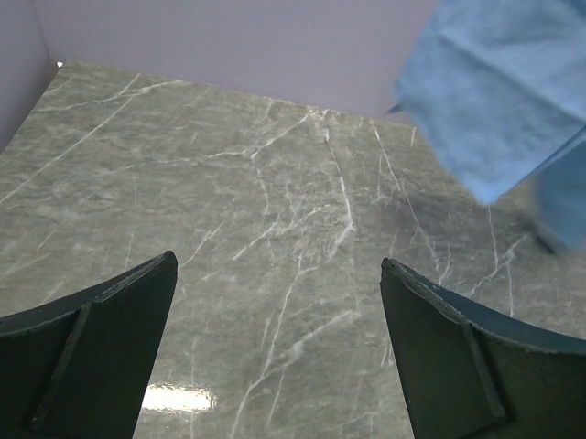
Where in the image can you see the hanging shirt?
[499,91]

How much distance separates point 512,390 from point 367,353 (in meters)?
0.374

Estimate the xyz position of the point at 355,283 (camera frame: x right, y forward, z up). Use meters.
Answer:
(0.082, 0.461, -0.079)

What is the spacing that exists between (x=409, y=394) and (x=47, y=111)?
0.598m

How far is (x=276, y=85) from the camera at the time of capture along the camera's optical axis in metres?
0.629

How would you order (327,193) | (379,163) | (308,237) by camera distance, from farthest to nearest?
(379,163), (327,193), (308,237)

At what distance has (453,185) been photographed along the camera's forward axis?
61.6 centimetres

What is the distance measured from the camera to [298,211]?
50.7 centimetres

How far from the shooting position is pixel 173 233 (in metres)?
0.443

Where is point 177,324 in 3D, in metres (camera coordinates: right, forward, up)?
(-0.123, 0.382, -0.110)

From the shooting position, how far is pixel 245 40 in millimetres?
566

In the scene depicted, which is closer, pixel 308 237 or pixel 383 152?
pixel 308 237

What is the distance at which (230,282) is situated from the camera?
42.4 cm

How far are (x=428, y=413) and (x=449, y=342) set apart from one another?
0.090 ft

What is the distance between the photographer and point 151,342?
0.410 ft

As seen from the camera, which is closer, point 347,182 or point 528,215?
point 347,182

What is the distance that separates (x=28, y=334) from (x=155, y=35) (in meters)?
0.607

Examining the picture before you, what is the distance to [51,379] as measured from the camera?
0.243 ft
